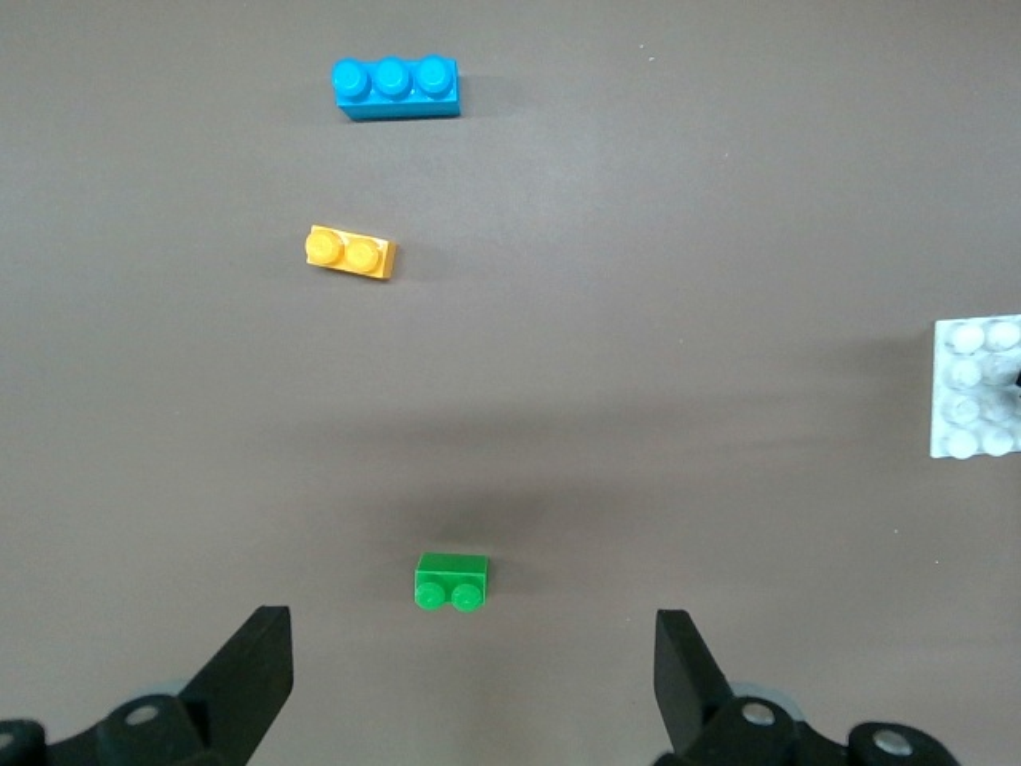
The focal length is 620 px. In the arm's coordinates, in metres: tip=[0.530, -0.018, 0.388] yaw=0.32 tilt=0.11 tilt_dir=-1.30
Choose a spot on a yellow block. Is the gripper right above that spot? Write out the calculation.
Yellow block: at (351, 252)
Going straight down, the gripper lands at: (506, 370)
Gap right in the image ≈ -0.118 m
Gap up in the image ≈ 0.104 m
Image right, in the arm's axes = (cos(yaw), sin(yaw)) = (cos(0.32), sin(0.32)) = (0.949, 0.315)
Image up, in the arm's axes = (-sin(yaw), cos(yaw)) = (-0.315, 0.949)
Move = gap right × image right + gap up × image up = -0.118 × (0.949, 0.315) + 0.104 × (-0.315, 0.949) = (-0.145, 0.062) m
Goal = tip + move = (0.530, -0.018) + (-0.145, 0.062) = (0.385, 0.044) m
Length of the move = √((-0.145)² + 0.062²) = 0.158 m
Lined up (within 0.02 m)? 0.158 ≥ 0.02, so no
